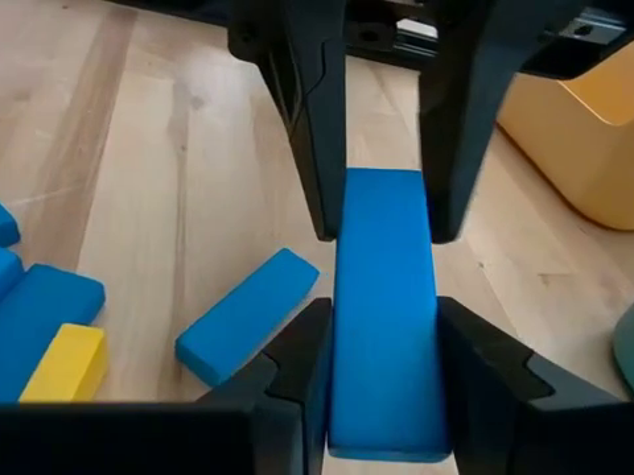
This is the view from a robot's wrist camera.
From the surface at <181, 56> to the surface at <279, 145> it is 0.132m.
The range from the camera to the surface at <616, 135> is 0.318m.
From where the picture was taken, the surface at <255, 37> is about 0.134m away.
In the comparison between the surface at <279, 145> and the surface at <181, 56>, the closer to the camera is the surface at <279, 145>.
The surface at <160, 280> is at a depth of 0.210m.
Between the surface at <40, 129> and the surface at <621, 67>, the one that comes first in depth is the surface at <40, 129>.
The segment joining the surface at <616, 135> and the surface at <621, 67> has a length of 0.236m.
